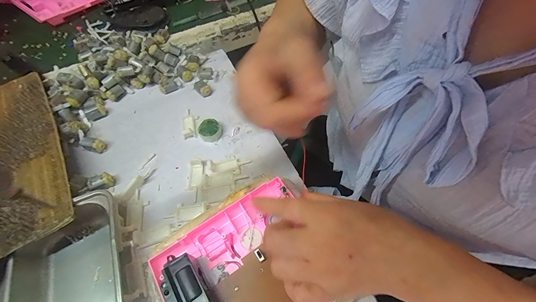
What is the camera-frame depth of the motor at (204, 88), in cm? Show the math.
Edge pixels: (195, 82), (210, 95)
Physical size across the line of sight ≈ 3.4 cm
Size in the image = √((210 − 195)² + (95 − 82)²) = 20 px
Focal length ≈ 250 px
Depth = focal length × physical size / size in the image = 250 × 3.4 / 20 = 42.5 cm
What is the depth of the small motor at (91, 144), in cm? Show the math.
Edge pixels: (79, 141), (107, 148)
Physical size across the line of sight ≈ 4.3 cm
Size in the image = √((107 − 79)² + (148 − 141)²) = 29 px
Depth = focal length × physical size / size in the image = 250 × 4.3 / 29 = 37.1 cm
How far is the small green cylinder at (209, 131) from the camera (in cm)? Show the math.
Edge pixels: (196, 130), (222, 130)
Physical size across the line of sight ≈ 3.9 cm
Size in the image = 222 − 196 = 26 px
Depth = focal length × physical size / size in the image = 250 × 3.9 / 26 = 37.5 cm
